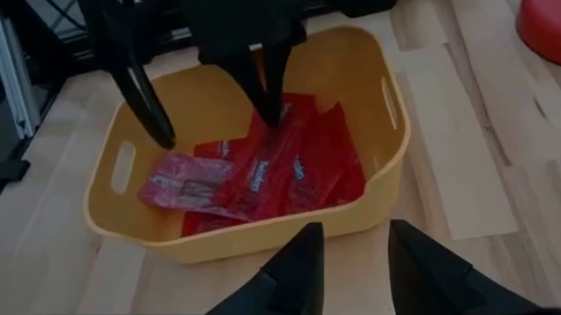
The nearer to the camera, of point 345,13 and point 539,15, is point 345,13.
The nearer to the camera, of point 2,222 and point 81,83, is point 2,222.
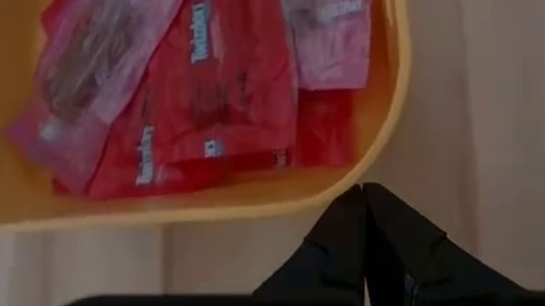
The nearer to the camera, of point 256,144 and point 114,51, is point 256,144.
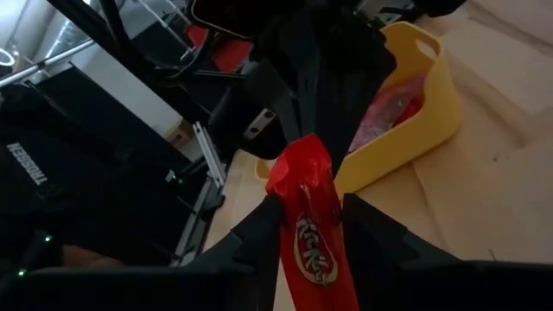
The nearer to the camera, of point 302,162 and point 362,180, is point 302,162.
